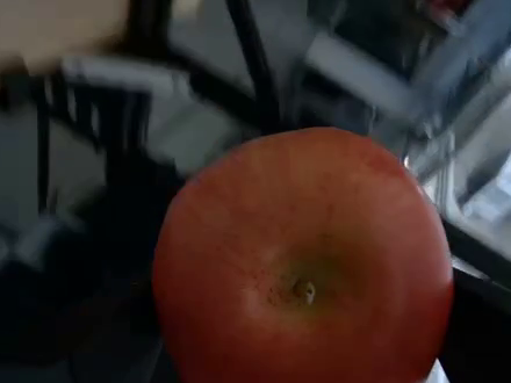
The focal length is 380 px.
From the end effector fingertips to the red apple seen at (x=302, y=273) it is 1.1 inches.
